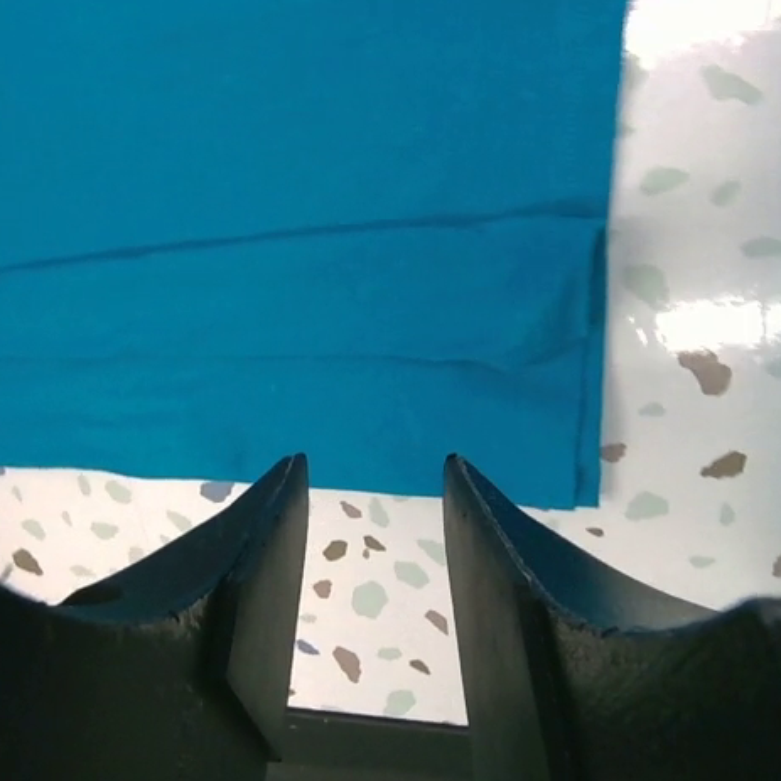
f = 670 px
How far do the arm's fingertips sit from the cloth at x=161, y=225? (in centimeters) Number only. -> 16.8
